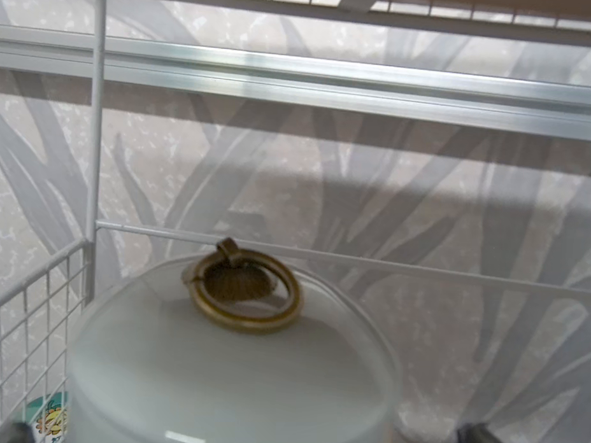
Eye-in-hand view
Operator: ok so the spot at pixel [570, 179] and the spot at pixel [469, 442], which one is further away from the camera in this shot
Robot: The spot at pixel [570, 179].
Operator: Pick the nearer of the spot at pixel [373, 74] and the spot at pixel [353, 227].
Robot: The spot at pixel [373, 74].
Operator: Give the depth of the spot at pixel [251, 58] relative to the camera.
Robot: 0.299 m.
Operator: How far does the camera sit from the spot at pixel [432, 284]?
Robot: 0.354 m.
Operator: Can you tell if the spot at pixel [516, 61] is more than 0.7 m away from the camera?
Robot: No.
